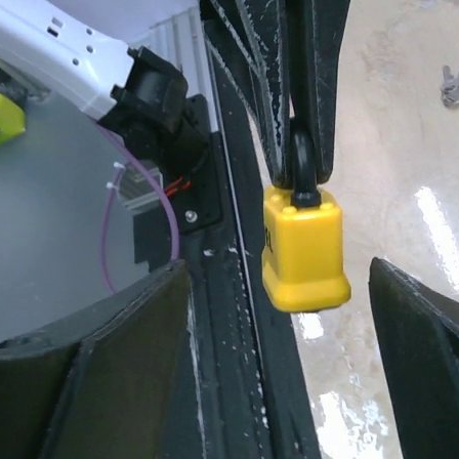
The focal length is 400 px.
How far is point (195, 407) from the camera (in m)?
0.377
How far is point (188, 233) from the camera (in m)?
0.463
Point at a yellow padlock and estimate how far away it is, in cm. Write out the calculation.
Position in the image: (304, 279)
Endpoints: (306, 208), (306, 310)
Apparent size = 310 - 208 = 102 px
Physical size ~ 3.4 cm
Distance = focal length * physical size / apparent size = 400 * 3.4 / 102 = 13.3 cm
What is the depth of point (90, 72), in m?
0.349
